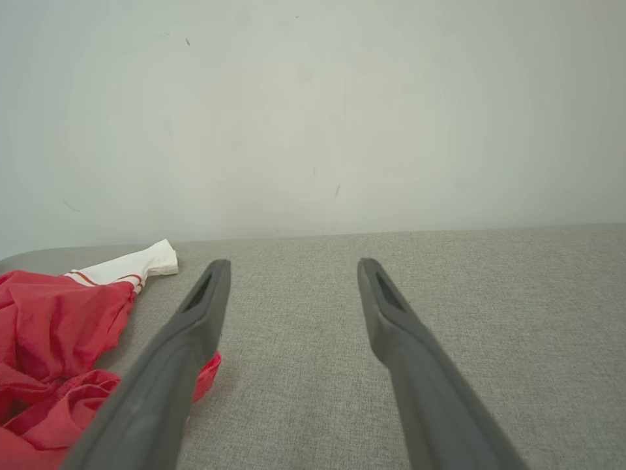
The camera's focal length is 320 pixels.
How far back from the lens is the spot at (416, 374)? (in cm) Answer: 6.9 centimeters
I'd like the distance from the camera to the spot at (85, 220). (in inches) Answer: 25.6 inches
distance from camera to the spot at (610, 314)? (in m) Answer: 0.220 meters
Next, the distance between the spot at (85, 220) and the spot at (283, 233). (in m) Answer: 0.433 meters
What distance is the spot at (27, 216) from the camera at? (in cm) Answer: 68.0 centimeters
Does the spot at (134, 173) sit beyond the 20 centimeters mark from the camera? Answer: yes
